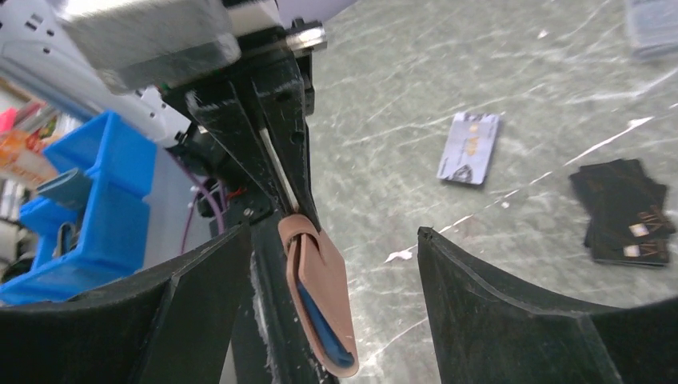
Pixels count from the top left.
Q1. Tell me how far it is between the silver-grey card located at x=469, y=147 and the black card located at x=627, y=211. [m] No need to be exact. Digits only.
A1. 0.17

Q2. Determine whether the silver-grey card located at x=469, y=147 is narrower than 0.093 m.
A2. Yes.

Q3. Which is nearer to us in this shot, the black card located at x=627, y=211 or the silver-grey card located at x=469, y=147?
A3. black card

